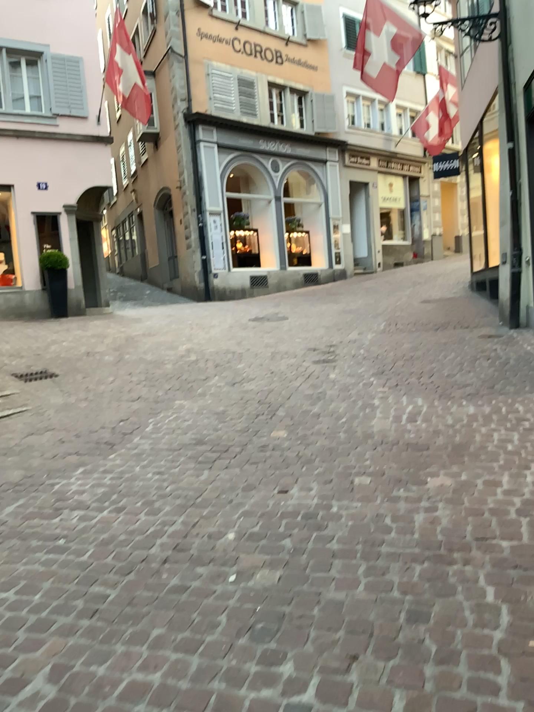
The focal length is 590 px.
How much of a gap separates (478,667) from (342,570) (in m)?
0.69

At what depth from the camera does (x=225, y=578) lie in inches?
95.0

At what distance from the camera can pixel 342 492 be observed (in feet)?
10.2

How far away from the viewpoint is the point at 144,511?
3.12 metres

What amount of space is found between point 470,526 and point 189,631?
51.4 inches

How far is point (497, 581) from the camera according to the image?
2.19 meters

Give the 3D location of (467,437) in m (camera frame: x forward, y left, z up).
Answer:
(3.82, -1.30, -0.57)

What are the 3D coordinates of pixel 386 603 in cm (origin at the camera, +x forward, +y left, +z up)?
(212, -43, -91)

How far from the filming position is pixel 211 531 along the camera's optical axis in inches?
111

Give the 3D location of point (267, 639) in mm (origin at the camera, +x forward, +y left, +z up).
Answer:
(2002, -4, -984)

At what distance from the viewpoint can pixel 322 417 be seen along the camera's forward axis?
4.57m

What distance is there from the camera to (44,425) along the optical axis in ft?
15.9

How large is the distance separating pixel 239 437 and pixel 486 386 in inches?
86.6

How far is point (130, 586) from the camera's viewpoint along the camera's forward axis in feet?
7.95

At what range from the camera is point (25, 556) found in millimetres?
2758

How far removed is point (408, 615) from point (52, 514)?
6.54 ft

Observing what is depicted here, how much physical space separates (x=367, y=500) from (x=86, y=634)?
4.79ft
